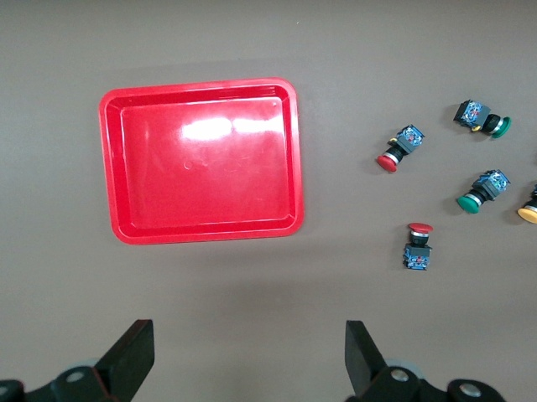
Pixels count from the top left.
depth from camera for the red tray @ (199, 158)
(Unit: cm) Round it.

57

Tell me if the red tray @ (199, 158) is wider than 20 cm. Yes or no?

yes

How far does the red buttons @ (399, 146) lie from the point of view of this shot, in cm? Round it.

54

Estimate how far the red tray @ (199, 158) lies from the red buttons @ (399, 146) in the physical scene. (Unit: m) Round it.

0.34

